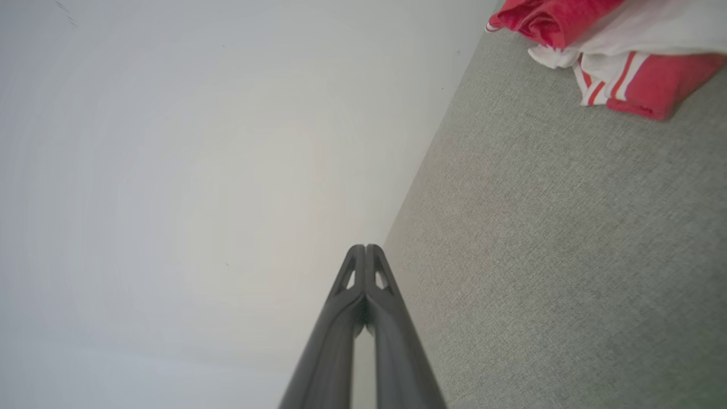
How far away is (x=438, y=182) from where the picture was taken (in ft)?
1.07

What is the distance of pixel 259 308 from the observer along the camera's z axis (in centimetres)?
79.9

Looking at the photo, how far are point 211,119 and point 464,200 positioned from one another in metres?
0.51

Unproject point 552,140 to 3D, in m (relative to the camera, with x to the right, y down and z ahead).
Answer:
(0.125, -0.043, 0.184)

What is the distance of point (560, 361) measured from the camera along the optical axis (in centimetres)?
14.7

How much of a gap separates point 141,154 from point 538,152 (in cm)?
68.3

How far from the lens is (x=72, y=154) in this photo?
51.0cm

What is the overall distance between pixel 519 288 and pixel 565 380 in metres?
0.05

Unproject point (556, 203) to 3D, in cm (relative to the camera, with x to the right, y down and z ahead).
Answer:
(11.8, -0.2, 17.0)

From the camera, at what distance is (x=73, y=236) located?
1.946 ft

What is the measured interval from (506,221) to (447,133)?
175mm

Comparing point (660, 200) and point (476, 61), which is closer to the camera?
point (660, 200)

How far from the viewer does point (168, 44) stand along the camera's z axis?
18.55 inches

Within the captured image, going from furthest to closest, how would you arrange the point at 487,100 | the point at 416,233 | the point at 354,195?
the point at 354,195 > the point at 416,233 > the point at 487,100

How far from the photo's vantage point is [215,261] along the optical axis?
2.287ft

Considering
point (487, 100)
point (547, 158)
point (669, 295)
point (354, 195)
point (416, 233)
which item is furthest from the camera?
point (354, 195)

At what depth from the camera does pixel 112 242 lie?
628mm

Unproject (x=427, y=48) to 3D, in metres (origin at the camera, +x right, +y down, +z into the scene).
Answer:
(0.120, -0.294, 0.521)

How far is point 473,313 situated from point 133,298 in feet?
2.88

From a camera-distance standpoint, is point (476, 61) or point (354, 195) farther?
point (354, 195)

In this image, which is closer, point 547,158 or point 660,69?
point 660,69

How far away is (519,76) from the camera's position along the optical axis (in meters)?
0.23

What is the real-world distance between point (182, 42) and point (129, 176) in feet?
0.97
